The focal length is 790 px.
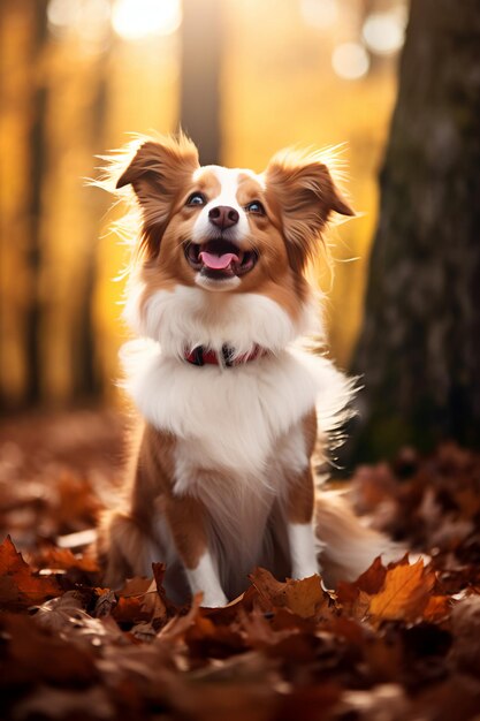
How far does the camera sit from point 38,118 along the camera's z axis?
18078 millimetres

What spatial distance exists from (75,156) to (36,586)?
58.6 ft

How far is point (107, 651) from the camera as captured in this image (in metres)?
2.16

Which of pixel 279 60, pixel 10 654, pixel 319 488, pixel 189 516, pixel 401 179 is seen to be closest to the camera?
pixel 10 654

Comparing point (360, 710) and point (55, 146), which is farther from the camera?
point (55, 146)

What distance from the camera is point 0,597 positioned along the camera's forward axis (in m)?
2.77

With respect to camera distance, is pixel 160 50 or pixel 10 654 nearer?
pixel 10 654

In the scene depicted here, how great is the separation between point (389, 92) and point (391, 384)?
29.7 ft

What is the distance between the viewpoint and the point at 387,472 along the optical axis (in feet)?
16.1

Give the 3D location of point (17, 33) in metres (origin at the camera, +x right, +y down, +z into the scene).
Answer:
(-4.67, -6.85, 16.64)

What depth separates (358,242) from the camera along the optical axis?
16219 mm

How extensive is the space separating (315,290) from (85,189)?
609 inches

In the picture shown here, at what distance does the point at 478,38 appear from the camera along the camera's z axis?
5023 mm

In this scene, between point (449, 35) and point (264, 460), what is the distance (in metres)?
3.30

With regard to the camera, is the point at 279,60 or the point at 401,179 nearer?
the point at 401,179

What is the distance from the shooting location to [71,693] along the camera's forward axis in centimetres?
186

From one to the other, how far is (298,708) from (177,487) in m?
1.74

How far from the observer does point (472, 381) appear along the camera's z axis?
507 cm

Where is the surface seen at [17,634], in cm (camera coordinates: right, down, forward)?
(-58, 72, 207)

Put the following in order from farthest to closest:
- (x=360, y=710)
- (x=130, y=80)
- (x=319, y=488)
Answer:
(x=130, y=80) → (x=319, y=488) → (x=360, y=710)

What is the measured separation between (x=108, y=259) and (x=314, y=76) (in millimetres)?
9006

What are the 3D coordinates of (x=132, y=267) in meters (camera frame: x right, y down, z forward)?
(-0.53, -0.46, 3.90)

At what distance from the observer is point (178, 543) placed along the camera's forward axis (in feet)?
11.3
